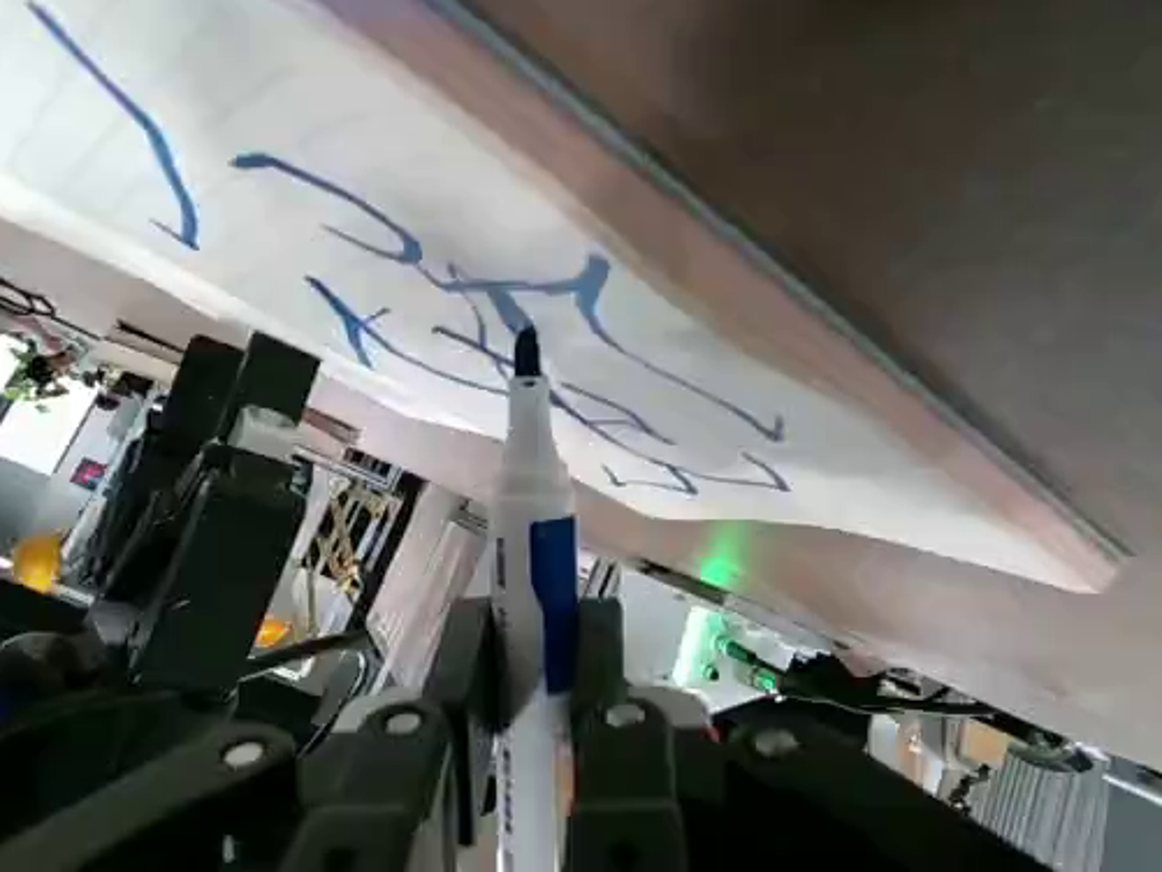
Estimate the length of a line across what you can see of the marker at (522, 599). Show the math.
Actual size ≈ 1.3 cm
Opposite edges: (492, 599), (576, 599)
Size in pixels = 576 - 492 = 84 px
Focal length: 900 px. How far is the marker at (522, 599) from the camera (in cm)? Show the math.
Depth = focal length · actual size / size in pixels = 900 · 1.3 / 84 = 13.9 cm
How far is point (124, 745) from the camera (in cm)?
25.7
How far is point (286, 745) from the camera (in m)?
0.106
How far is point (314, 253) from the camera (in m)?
0.143
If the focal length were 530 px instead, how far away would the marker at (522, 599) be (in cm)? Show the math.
Depth = focal length · actual size / size in pixels = 530 · 1.3 / 84 = 8.2 cm
